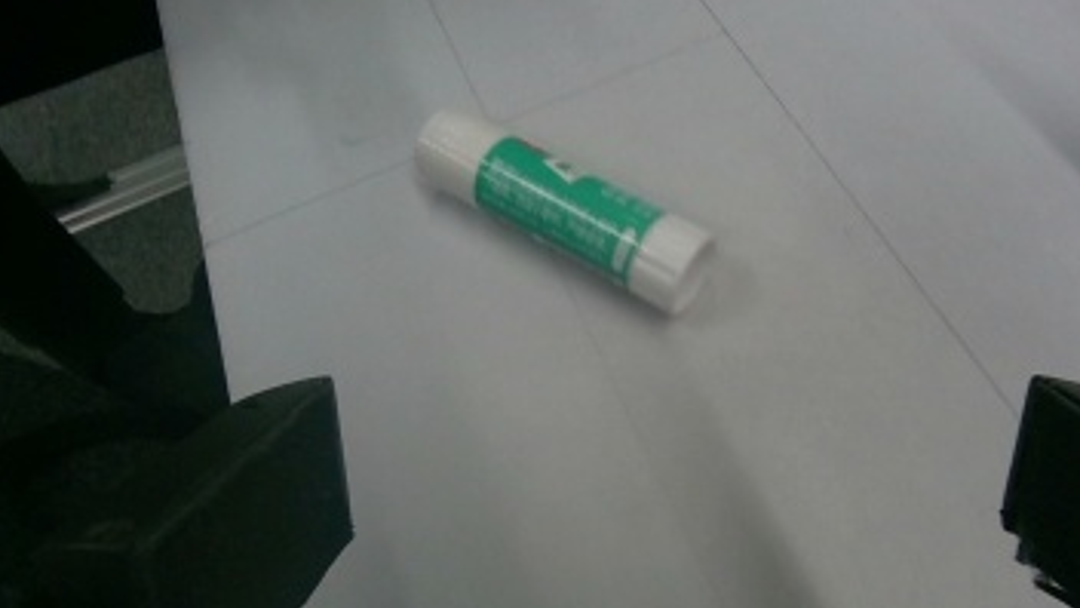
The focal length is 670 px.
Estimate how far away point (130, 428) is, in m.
0.235
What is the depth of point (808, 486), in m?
0.173
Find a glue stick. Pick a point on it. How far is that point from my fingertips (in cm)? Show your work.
Where the fingertips would meet: pixel (665, 397), depth ≈ 11.2 cm
Glue stick: pixel (584, 216), depth ≈ 18.6 cm
Ahead = object depth - fingertip depth = 18.6 - 11.2 = 7.4 cm
Right of the fingertips ≈ -1.7 cm
Down from the fingertips ≈ -4.6 cm
Total distance = sqrt(ahead^2 + right^2 + down^2) = sqrt(7.4^2 + (-1.7)^2 + (-4.6)^2) = 8.9 cm
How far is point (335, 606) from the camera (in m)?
0.175
